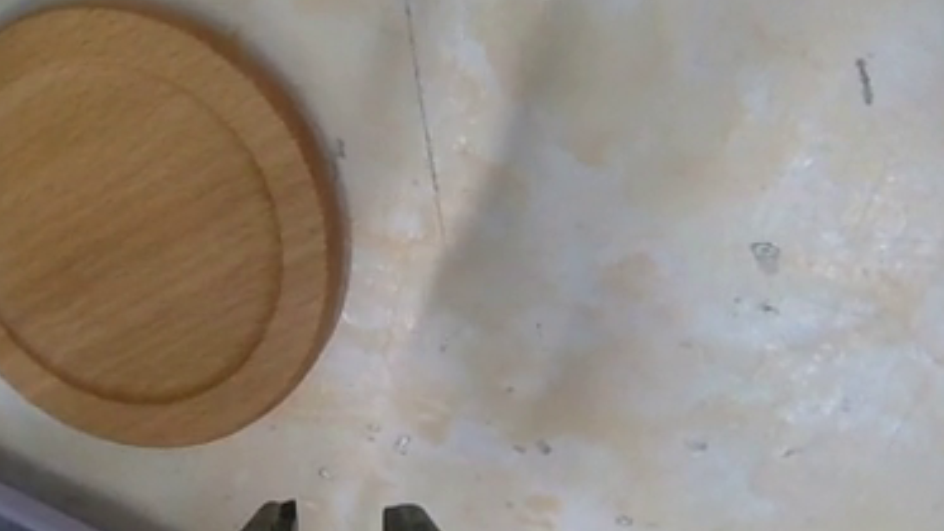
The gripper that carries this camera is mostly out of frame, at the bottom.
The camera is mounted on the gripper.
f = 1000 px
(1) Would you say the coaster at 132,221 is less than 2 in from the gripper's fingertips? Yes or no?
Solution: No.
